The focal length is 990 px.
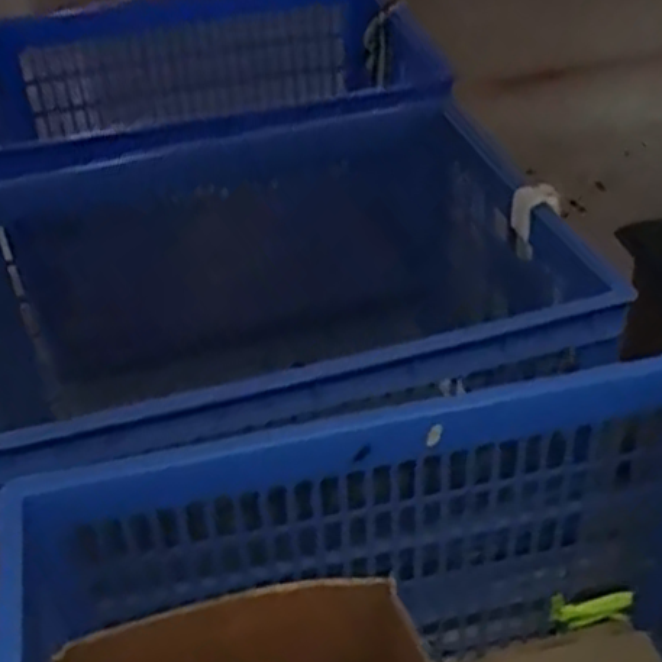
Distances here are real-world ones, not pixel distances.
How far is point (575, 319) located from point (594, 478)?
8.00 inches

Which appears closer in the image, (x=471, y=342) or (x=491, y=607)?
(x=471, y=342)

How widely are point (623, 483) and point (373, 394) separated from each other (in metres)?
0.326

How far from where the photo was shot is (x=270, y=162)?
1664 mm

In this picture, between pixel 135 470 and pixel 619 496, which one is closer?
pixel 135 470

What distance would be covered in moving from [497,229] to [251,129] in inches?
16.73

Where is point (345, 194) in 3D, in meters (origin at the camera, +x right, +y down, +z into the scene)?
(0.025, -0.235, 1.738)

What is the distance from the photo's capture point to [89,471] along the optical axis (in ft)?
3.366

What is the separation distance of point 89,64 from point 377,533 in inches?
52.45

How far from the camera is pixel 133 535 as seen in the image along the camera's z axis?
1041mm

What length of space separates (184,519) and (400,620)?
0.265 m

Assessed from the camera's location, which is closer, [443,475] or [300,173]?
[443,475]

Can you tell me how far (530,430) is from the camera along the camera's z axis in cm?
108.9

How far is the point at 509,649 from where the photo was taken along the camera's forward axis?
51.62 inches

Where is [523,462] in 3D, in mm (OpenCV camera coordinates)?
(217, 148, 1105)

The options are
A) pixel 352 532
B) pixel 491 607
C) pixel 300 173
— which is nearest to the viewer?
pixel 352 532

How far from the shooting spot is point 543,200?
134.8 cm

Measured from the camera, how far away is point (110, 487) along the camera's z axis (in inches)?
39.93

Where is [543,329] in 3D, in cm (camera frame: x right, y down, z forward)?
(26.1, -0.1, 121.4)

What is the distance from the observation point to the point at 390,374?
45.73 inches

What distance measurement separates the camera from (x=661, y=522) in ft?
3.886

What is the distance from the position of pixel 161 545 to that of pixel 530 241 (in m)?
0.669

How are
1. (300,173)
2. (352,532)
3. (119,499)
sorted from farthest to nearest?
(300,173) > (352,532) > (119,499)
